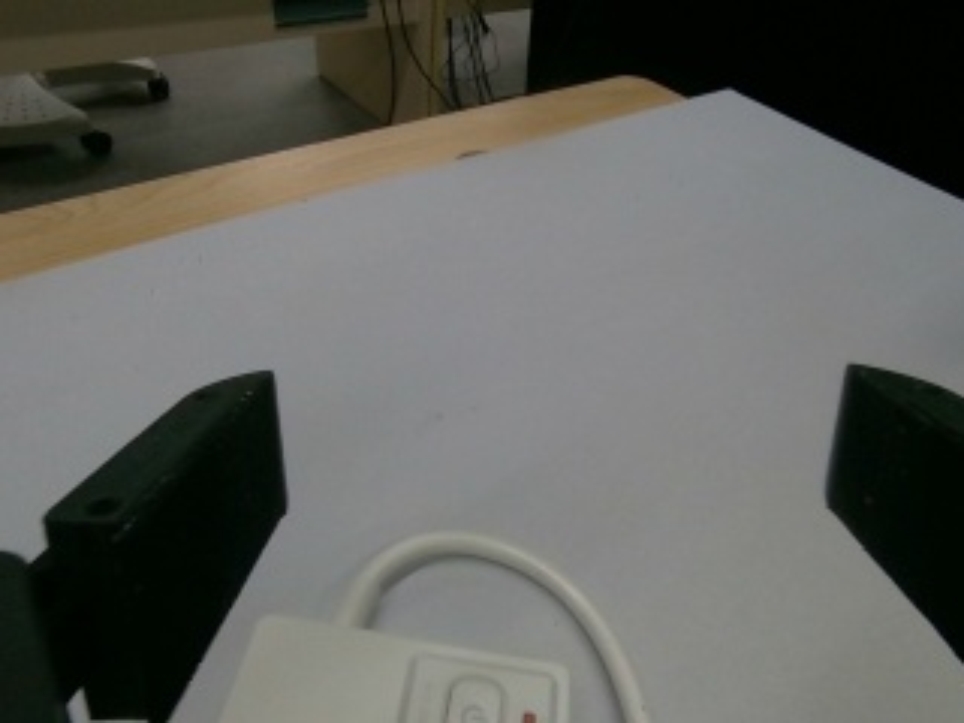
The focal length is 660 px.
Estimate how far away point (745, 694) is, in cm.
19.6
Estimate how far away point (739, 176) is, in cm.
44.0
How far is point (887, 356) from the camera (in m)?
0.318
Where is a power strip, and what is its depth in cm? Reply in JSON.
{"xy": [326, 673], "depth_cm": 16.6}
